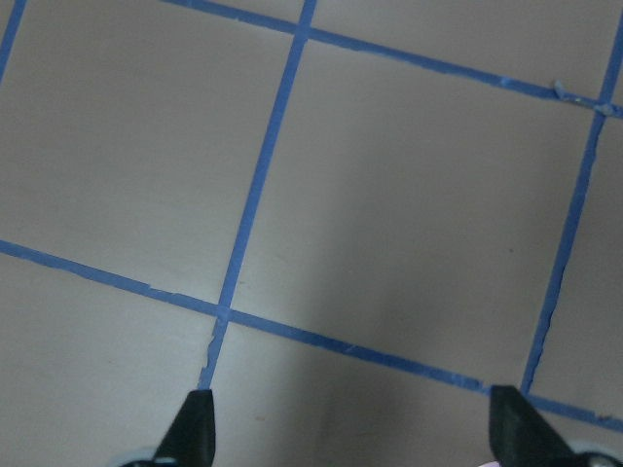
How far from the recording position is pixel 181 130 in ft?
1.221

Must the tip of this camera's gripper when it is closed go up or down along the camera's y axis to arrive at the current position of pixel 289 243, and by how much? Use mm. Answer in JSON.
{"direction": "up", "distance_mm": 51}

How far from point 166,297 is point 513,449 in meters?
0.296

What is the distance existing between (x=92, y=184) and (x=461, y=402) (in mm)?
345

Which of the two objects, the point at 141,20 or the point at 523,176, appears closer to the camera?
the point at 523,176

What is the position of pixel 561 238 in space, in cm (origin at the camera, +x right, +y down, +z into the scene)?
(19.2, 0.3, 35.1)

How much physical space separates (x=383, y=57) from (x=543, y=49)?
0.419ft

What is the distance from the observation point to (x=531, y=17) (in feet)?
1.185

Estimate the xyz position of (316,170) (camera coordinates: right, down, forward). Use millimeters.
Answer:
(2, -52, 364)

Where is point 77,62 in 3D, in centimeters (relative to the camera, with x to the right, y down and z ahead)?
(-20.0, -14.6, 38.0)

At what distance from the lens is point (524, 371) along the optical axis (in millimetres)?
348

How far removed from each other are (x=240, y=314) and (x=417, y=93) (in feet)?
0.745

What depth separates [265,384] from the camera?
0.358 meters

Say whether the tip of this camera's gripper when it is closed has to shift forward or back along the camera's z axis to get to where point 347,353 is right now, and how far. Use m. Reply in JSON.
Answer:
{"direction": "forward", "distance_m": 0.196}

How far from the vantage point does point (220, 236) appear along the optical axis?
366mm

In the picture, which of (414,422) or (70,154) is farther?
(70,154)

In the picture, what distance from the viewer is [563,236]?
351 mm

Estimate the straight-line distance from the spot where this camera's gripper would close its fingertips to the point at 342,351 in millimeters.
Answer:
199

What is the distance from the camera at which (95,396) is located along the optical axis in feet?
1.200

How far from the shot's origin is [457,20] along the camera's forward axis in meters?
0.364

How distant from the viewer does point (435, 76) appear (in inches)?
14.29

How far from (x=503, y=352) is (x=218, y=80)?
31.5 centimetres

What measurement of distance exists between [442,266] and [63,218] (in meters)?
0.311

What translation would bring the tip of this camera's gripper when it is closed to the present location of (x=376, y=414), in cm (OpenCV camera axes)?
(3.6, 8.3, 19.2)

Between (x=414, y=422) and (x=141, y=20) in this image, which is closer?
(x=414, y=422)
